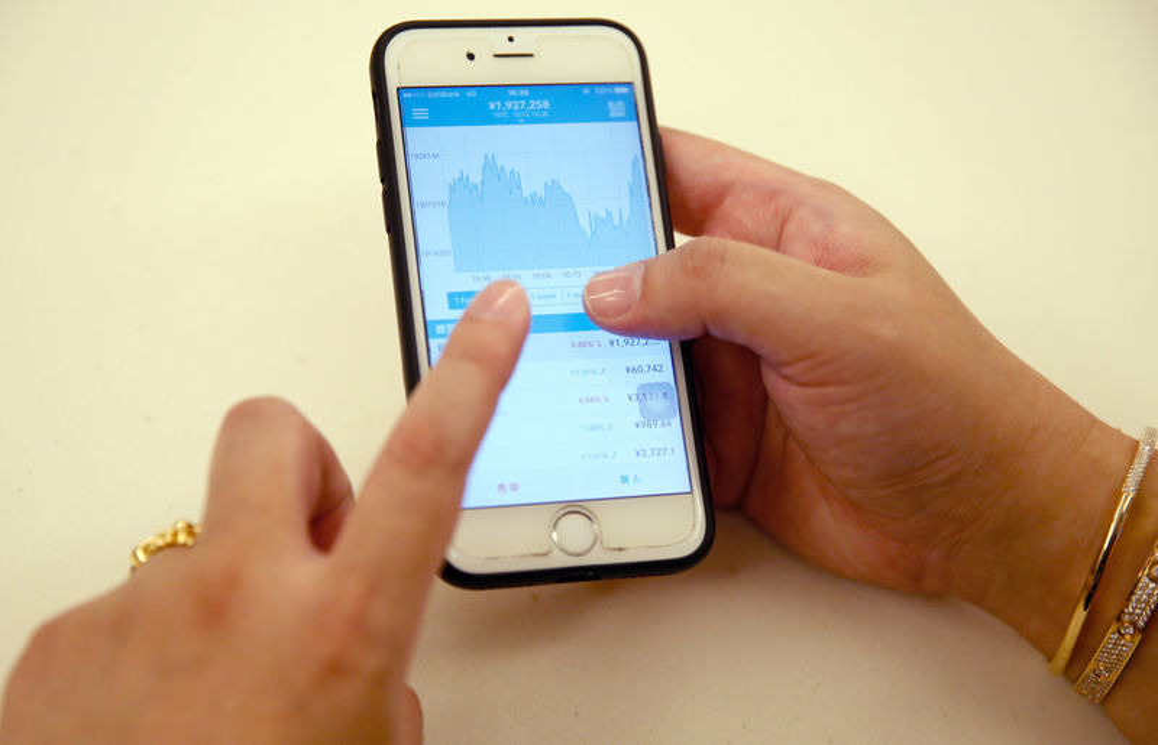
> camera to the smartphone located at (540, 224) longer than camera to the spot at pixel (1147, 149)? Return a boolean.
false
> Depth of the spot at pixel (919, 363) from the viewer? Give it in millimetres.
The spot at pixel (919, 363) sits 283mm from the camera.
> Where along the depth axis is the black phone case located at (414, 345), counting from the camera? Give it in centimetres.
Measured from the camera, the black phone case located at (414, 345) is 29.4cm away.
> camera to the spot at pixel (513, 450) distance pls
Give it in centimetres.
From the lens, the spot at pixel (513, 450) is about 29.3cm away.
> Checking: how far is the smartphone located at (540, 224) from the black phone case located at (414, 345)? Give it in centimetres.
Going straight from the smartphone located at (540, 224) to the black phone case located at (414, 345) covers 4.6cm.
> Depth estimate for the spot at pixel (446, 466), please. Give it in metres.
The z-distance from the camera to the spot at pixel (446, 466) is 0.218m.
